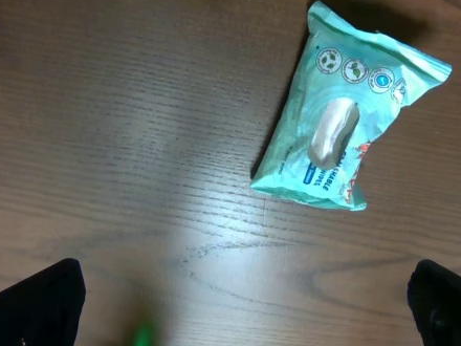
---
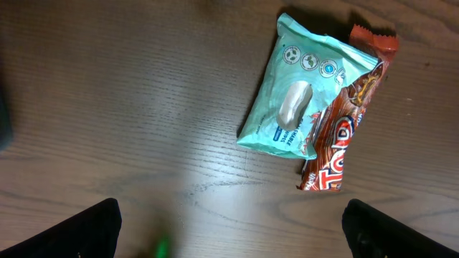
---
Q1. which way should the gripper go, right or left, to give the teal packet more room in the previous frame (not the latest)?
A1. Left

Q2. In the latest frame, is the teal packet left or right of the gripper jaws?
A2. Right

